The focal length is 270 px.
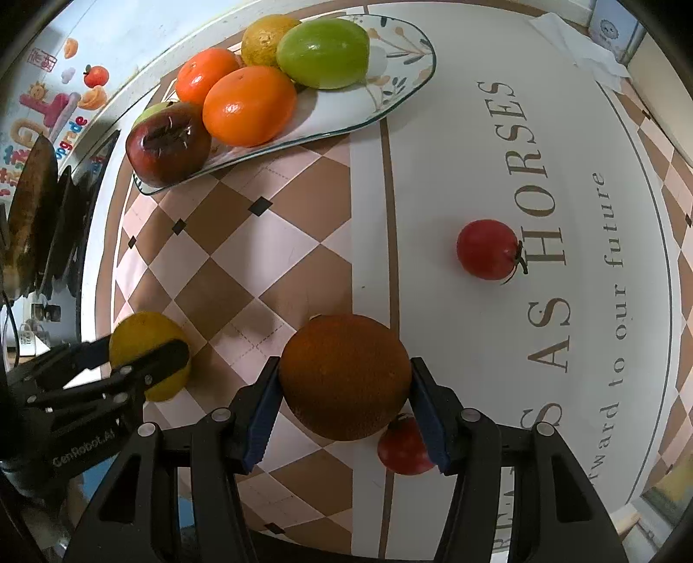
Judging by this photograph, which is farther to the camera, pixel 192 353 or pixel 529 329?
pixel 192 353

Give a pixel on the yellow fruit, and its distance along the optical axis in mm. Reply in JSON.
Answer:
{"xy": [142, 329], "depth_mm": 129}

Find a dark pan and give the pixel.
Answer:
(30, 216)

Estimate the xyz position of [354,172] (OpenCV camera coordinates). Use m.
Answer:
(0.005, -0.072, 0.147)

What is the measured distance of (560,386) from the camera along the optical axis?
4.20 inches

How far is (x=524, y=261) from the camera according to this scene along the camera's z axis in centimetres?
11.7

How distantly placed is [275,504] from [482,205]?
0.775 ft

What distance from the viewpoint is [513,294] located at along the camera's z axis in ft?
0.393

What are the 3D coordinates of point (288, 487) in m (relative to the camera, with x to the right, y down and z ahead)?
(-0.038, 0.129, 0.142)

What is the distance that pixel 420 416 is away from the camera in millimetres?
90

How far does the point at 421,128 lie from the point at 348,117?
0.152 ft

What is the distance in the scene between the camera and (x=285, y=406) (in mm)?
147

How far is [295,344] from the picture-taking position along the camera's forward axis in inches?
3.94

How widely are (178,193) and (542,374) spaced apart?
0.294 m

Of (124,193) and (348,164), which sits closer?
(348,164)

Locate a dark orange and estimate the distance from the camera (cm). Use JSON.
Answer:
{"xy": [344, 377], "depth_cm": 9.1}

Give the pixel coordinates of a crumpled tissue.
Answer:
[581,38]

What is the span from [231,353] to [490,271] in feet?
0.509

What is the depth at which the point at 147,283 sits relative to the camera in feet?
0.621

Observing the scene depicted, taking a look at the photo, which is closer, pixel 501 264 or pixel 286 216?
pixel 501 264

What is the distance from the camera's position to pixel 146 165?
0.119m
